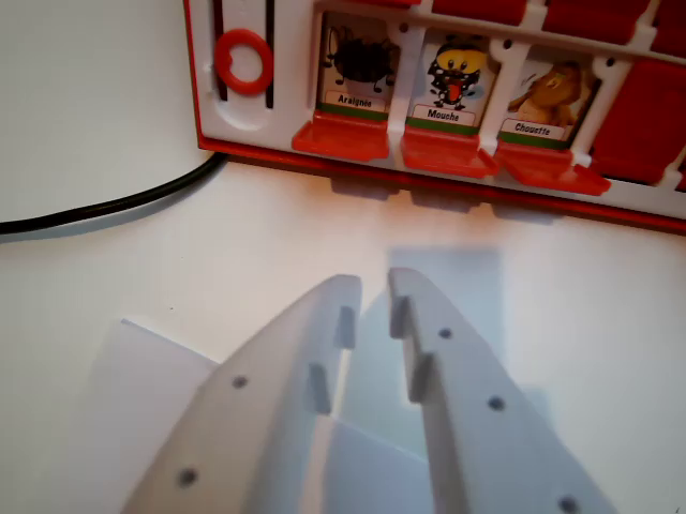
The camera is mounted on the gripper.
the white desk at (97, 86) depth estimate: 16 cm
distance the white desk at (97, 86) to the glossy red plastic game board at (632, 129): 20 cm
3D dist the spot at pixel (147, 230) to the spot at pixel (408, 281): 11 cm
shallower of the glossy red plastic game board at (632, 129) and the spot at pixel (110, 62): the glossy red plastic game board at (632, 129)
